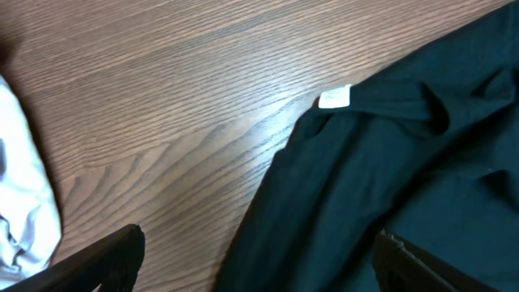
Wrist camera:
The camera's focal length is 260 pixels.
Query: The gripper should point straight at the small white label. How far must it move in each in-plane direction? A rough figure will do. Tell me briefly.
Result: I'd say 0.07 metres to the right and 0.00 metres up.
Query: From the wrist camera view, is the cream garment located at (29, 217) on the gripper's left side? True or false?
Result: true
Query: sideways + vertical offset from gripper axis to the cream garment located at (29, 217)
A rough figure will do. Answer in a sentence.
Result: The gripper should go 0.20 metres to the left and 0.08 metres down.
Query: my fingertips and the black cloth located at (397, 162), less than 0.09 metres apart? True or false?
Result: false
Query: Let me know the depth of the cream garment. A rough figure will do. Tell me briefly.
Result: Roughly 0.22 metres.
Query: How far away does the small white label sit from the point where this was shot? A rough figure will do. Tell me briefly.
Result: It's 0.25 metres away.
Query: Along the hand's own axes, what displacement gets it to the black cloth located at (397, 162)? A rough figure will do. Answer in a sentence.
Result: It's 0.14 metres to the right, 0.06 metres down and 0.15 metres forward.
